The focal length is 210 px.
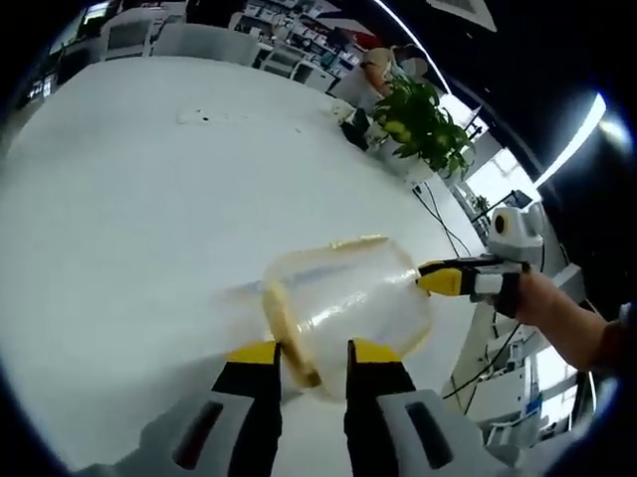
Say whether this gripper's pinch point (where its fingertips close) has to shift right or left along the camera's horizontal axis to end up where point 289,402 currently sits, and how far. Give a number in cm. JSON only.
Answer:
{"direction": "left", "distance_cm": 2.0}

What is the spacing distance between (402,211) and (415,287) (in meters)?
0.35

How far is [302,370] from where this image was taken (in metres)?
0.10

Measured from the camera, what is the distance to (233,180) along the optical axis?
24.5 centimetres

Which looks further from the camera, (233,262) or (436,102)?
(436,102)

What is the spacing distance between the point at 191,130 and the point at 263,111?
0.21 meters

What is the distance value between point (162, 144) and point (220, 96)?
24.2 centimetres

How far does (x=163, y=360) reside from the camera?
11.1 cm

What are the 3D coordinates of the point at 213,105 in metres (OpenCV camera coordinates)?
(-0.203, -0.281, 0.314)

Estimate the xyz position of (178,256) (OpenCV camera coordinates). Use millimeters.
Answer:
(-123, 9, 161)

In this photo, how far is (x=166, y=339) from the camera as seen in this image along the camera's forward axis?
0.12 metres

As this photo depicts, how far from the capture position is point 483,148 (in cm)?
365.6

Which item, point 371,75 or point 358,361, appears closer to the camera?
point 358,361

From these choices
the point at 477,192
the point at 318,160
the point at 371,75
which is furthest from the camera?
the point at 477,192

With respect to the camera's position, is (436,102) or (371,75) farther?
(371,75)

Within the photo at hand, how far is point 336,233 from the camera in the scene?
30.1 centimetres

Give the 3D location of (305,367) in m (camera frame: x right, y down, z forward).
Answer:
(-0.006, 0.067, 0.103)

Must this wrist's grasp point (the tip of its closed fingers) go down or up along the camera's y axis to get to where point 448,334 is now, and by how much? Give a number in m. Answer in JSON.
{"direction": "down", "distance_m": 0.130}

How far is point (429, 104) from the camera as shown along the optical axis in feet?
1.48

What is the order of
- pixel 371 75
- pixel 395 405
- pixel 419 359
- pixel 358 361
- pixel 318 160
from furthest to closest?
pixel 371 75 > pixel 318 160 > pixel 419 359 > pixel 358 361 > pixel 395 405

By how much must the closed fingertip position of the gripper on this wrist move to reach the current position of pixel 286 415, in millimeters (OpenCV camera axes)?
(-23, 96, 13)

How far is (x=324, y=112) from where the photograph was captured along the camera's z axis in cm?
63.6

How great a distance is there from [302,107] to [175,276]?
0.60 meters

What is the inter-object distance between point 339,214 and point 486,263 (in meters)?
0.23

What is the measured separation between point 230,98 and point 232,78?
208 mm

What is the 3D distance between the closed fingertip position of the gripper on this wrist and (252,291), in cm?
8.4

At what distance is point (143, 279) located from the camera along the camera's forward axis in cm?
13.2
